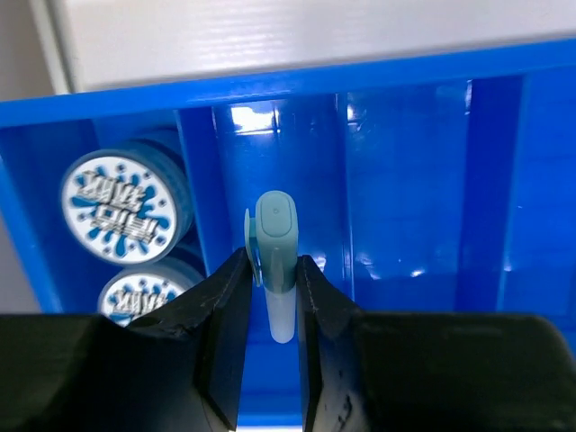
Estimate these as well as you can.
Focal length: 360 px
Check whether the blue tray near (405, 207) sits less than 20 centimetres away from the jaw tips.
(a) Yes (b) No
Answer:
a
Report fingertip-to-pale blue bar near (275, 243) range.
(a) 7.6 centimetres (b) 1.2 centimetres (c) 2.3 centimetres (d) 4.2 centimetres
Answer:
c
